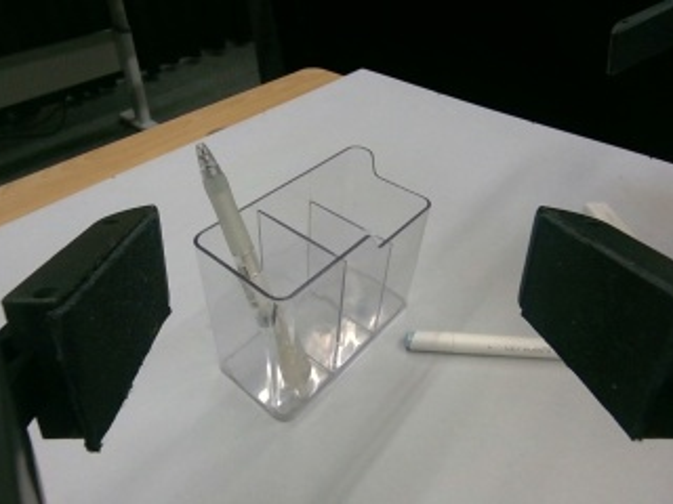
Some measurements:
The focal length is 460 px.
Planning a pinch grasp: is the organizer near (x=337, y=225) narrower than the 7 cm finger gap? no
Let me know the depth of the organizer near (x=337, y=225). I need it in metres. about 0.267 m
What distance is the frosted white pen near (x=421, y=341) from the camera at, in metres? about 0.287 m
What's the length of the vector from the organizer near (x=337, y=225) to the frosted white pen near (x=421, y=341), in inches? about 3.6 in
